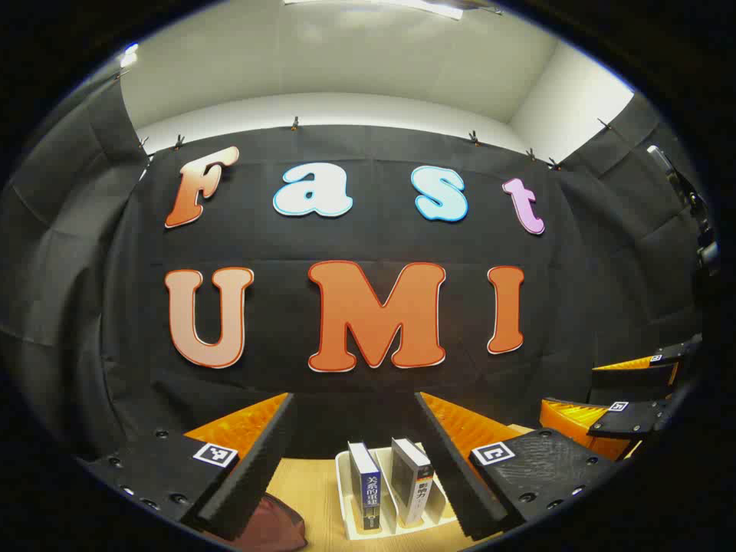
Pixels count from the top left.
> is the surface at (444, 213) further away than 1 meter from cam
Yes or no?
no
